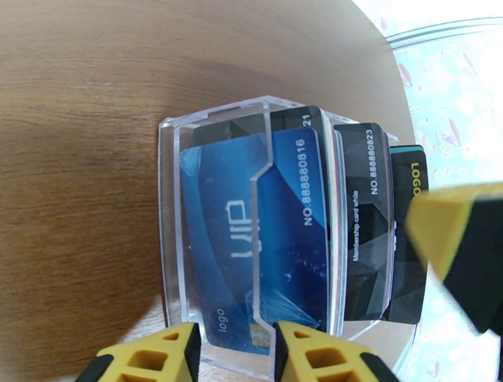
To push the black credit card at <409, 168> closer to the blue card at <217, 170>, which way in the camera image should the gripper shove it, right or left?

Left.

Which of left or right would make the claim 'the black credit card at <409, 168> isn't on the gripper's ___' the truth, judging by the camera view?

Left.

